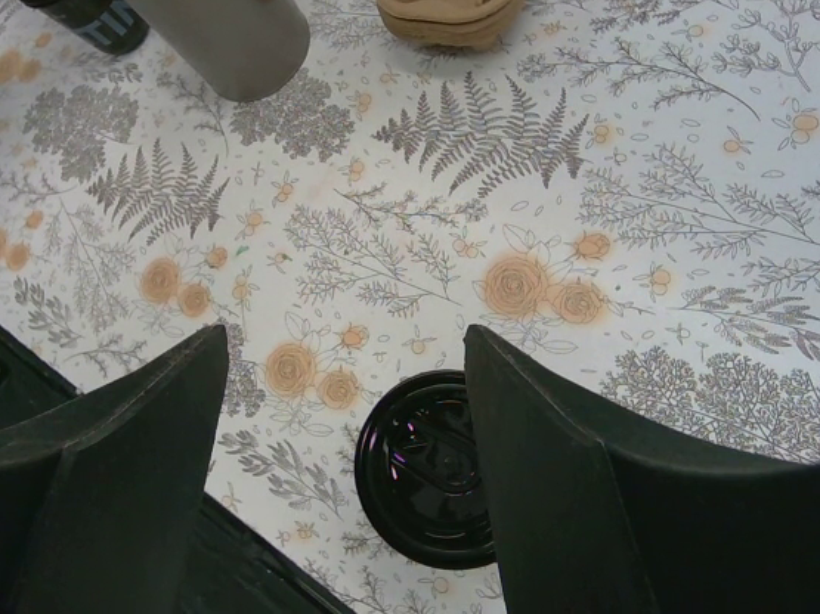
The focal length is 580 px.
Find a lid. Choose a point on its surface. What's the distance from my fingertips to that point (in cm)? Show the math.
Where the fingertips would meet: pixel (343, 341), depth ~ 14.9 cm
Lid: pixel (418, 484), depth ~ 28.0 cm
Forward = object depth - fingertip depth = 28.0 - 14.9 = 13.1 cm
Right of the fingertips ~ 3.5 cm
Down from the fingertips ~ 8.7 cm
Straight-line distance = sqrt(forward**2 + right**2 + down**2) = sqrt(13.1**2 + 3.5**2 + 8.7**2) = 16.1 cm
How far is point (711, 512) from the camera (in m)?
0.049
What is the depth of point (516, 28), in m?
0.443
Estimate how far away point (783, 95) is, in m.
0.365
